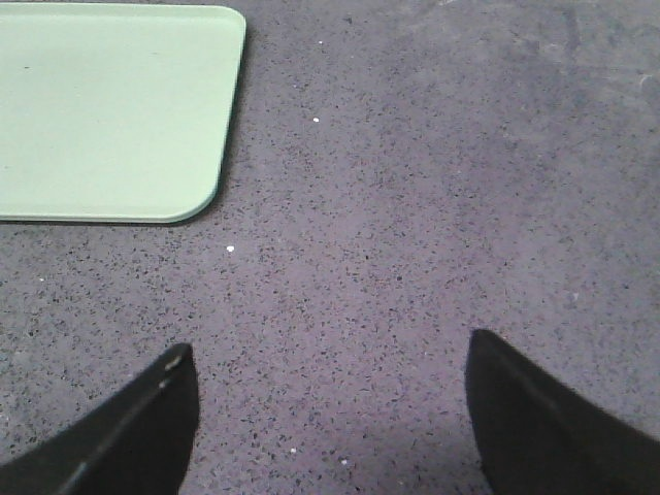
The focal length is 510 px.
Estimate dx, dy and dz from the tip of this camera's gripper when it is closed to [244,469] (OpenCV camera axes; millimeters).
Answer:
(-46, 91, 151)

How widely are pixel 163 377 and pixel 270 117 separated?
14.20 inches

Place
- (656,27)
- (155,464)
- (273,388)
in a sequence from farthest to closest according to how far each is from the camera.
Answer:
(656,27)
(273,388)
(155,464)

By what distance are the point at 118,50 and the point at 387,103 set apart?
0.259m

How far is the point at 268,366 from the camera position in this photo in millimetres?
301

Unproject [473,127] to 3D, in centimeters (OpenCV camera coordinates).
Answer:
(12.3, -9.0, 42.6)

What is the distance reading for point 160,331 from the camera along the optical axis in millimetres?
314

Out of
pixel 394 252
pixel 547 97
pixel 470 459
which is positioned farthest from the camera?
pixel 547 97

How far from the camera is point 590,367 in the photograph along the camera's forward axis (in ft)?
0.993

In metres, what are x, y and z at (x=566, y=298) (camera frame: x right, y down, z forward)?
(0.155, 0.041, 0.330)

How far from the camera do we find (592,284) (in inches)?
13.27

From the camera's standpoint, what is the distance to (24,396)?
29.0 cm

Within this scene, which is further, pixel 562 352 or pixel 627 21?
pixel 627 21

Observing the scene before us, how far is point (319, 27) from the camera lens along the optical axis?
511 millimetres

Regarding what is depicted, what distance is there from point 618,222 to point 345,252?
0.650 ft

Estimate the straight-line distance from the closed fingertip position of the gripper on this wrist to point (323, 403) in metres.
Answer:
0.183

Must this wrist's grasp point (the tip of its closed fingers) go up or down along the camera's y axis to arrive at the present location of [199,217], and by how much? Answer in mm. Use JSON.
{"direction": "up", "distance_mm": 45}

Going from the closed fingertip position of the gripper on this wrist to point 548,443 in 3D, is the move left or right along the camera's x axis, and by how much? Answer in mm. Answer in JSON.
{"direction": "right", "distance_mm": 31}

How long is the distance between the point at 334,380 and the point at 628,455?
0.784ft

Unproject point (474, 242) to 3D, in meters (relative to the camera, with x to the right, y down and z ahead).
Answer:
(0.103, 0.005, 0.356)

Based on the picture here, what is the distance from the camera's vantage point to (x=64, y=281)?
335 mm

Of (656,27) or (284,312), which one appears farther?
(656,27)

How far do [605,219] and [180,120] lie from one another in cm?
33.8

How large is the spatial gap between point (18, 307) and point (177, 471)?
0.279 metres

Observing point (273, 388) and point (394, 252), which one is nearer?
point (273, 388)

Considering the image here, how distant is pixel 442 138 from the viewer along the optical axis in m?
0.417

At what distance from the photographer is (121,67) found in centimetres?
46.5
